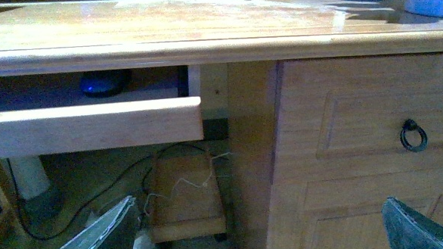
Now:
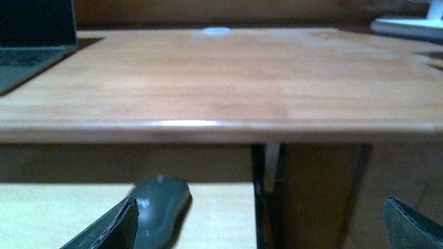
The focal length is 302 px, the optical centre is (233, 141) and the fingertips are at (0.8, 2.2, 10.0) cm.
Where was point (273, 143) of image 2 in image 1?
[192, 65]
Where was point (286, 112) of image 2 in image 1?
[200, 36]
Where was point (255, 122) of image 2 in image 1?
[170, 42]
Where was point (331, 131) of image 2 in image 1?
[239, 46]
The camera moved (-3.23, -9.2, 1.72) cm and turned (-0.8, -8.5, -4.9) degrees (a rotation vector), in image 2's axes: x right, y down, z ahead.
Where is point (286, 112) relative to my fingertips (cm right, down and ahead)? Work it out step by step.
Match in image 1: (200, 36)
Lens distortion: small
Corrected for the turn = (200, 36) rotated by (0.8, 8.5, 4.9) degrees = (254, 31)
Disparity in y = 31 − 112 = -81 px
Pixels from centre = 31 − 141 = -110 px
Depth = (focal length × move down − pixels from centre × move ahead) ÷ disparity = (302 × (-9.2) − (-110) × 1.72) ÷ (-81) = (-2778.4 − (-189.2)) ÷ (-81) = -2589.2 ÷ (-81) = 32.0 cm
Right of the camera = (x − centre x) × depth ÷ focal length = (286 − 233) × 32.0 ÷ 302 = 5.6 cm
Down from the camera = (y − centre y) × depth ÷ focal length = (112 − 141) × 32.0 ÷ 302 = -3.1 cm
From the fingertips = (right, down, depth) − fingertips = (5.6, -3.1, 32.0) − (0.8, 2.2, 10.0) = (4.8, -5.3, 22.0) cm
Would the fingertips close on that exact spot? no
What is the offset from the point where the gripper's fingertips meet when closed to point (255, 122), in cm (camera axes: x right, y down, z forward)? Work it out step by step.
Match in image 1: (170, 42)
Lens distortion: small
Corrected for the turn = (170, 42) rotated by (0.8, 8.5, 4.9) degrees = (224, 36)
Disparity in y = 36 − 122 = -86 px
Pixels from centre = 36 − 141 = -105 px
Depth = (focal length × move down − pixels from centre × move ahead) ÷ disparity = (302 × (-9.2) − (-105) × 1.72) ÷ (-86) = (-2778.4 − (-180.6)) ÷ (-86) = -2597.8 ÷ (-86) = 30.2 cm
Right of the camera = (x − centre x) × depth ÷ focal length = (255 − 233) × 30.2 ÷ 302 = 2.2 cm
Down from the camera = (y − centre y) × depth ÷ focal length = (122 − 141) × 30.2 ÷ 302 = -1.9 cm
From the fingertips = (right, down, depth) − fingertips = (2.2, -1.9, 30.2) − (0.8, 2.2, 10.0) = (1.4, -4.1, 20.2) cm
Would the fingertips close on that exact spot? no
